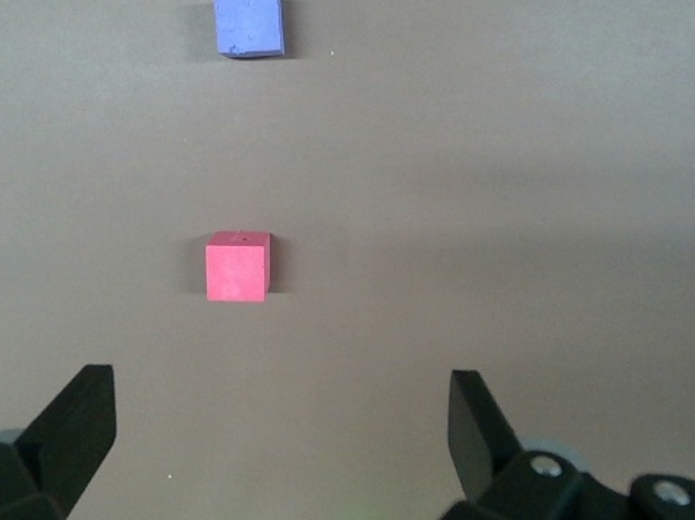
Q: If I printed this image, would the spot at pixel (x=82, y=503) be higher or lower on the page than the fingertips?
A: The spot at pixel (x=82, y=503) is lower in the image.
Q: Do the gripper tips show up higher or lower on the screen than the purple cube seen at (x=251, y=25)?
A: The gripper tips are lower in the camera image.
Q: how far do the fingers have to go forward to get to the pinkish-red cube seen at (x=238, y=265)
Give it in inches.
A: The pinkish-red cube seen at (x=238, y=265): 16.2 inches.
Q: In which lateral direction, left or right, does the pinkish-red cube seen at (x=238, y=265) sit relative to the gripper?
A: Left, no doubt.
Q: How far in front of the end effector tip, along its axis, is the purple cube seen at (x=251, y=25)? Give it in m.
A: The purple cube seen at (x=251, y=25): 0.395 metres.
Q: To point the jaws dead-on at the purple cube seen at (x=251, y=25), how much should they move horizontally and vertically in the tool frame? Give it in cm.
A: Move 5.4 centimetres to the left and 18.3 centimetres up.
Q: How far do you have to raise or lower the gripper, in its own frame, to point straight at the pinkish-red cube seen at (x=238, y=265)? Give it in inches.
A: The gripper should go 2.1 inches down.
